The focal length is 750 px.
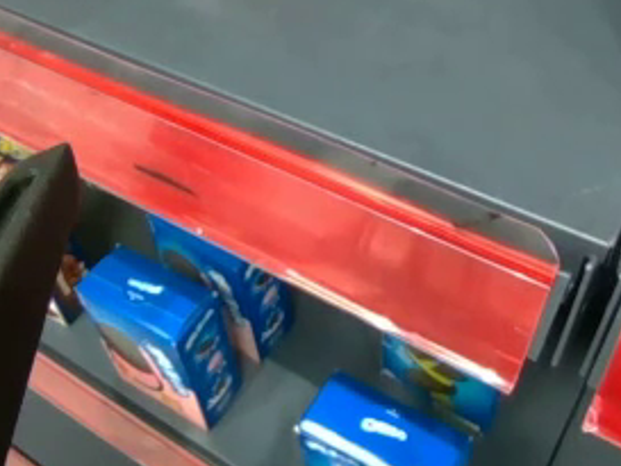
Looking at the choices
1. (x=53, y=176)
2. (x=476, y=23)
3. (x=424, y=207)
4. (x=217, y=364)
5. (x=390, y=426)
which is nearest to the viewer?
(x=53, y=176)

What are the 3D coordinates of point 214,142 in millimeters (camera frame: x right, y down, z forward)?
(-30, -29, 237)

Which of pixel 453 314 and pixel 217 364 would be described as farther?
pixel 217 364

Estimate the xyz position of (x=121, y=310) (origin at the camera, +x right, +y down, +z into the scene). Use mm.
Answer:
(-133, 54, 530)

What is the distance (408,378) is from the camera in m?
0.586

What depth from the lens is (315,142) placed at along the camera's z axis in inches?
8.73

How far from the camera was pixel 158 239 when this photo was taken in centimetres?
55.8

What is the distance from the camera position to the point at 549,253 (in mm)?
190

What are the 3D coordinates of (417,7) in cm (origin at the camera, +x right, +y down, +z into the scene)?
(3.8, -8.0, 25.9)

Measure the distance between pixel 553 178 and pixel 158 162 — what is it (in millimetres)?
131

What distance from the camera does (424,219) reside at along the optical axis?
207 mm

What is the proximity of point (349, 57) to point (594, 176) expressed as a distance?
8.8cm

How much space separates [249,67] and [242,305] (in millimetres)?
338

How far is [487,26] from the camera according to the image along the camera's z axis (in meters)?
0.249

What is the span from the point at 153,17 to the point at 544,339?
17.6 cm

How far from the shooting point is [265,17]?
264 millimetres

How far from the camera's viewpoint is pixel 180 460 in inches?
23.90

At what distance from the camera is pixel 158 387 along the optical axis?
58.8 centimetres

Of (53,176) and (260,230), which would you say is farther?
(260,230)

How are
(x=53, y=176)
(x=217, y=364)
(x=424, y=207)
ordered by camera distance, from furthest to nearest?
(x=217, y=364) → (x=424, y=207) → (x=53, y=176)

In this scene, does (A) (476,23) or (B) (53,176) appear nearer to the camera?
(B) (53,176)

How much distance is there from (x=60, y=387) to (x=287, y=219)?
50.7cm

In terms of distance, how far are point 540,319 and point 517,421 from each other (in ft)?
1.355
